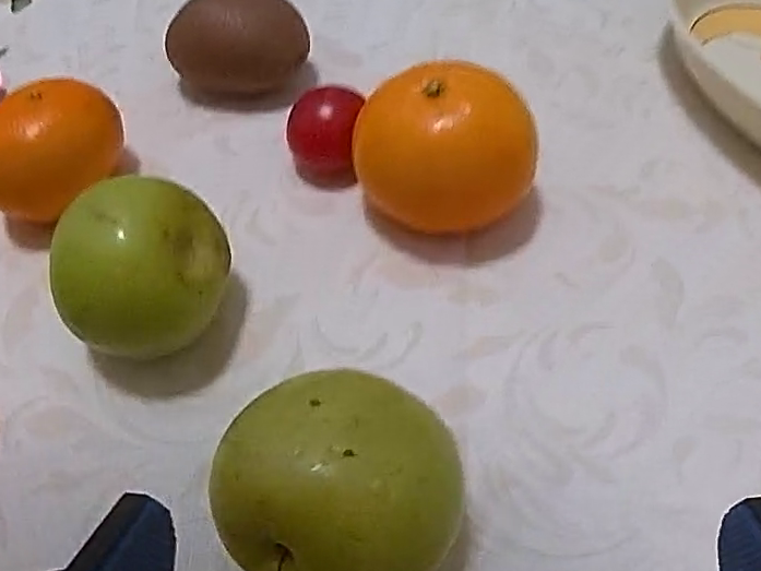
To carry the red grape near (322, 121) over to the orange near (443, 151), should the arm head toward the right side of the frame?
Yes
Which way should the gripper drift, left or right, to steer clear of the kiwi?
Right
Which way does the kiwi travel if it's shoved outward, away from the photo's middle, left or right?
Left
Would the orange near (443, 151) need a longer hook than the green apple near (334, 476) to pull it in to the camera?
Yes
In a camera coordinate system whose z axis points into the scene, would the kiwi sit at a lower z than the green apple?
No
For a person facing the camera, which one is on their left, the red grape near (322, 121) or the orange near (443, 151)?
The orange
